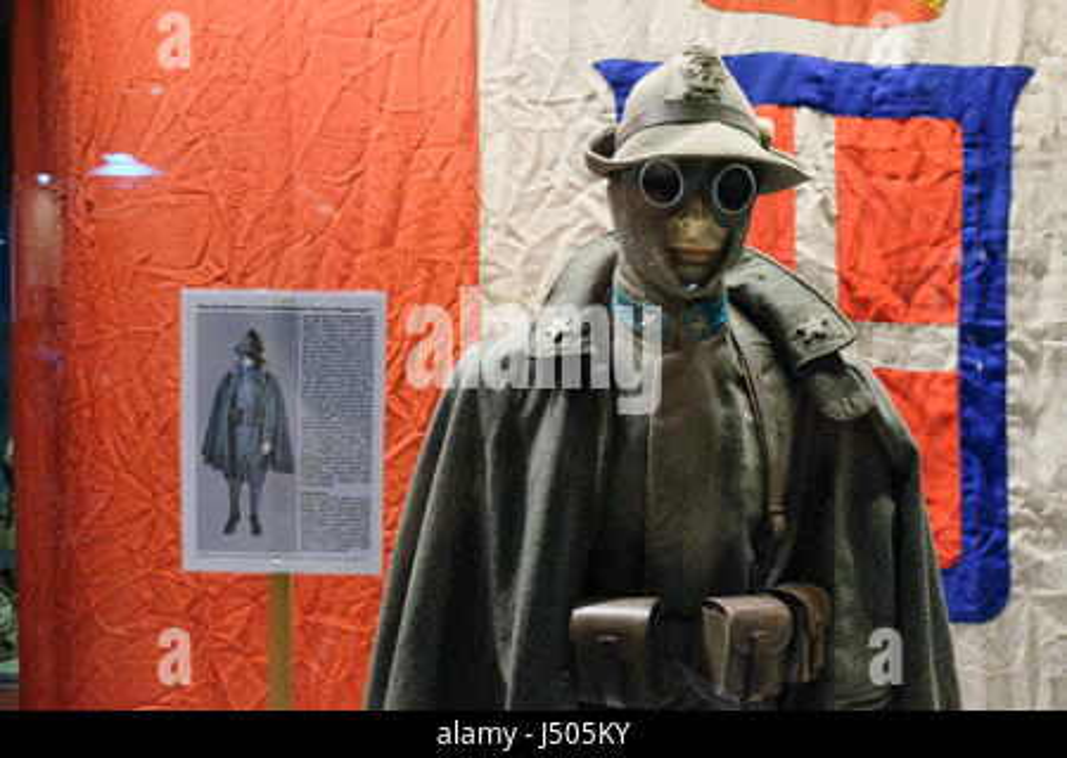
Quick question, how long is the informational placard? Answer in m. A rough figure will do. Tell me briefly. Estimated 0.3m.
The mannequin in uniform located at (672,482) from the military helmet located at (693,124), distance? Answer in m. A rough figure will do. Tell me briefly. Estimated: 0.4m.
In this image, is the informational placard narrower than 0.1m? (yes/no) No
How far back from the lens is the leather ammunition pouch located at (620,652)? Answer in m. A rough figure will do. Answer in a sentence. The leather ammunition pouch located at (620,652) sits about 1.6m away.
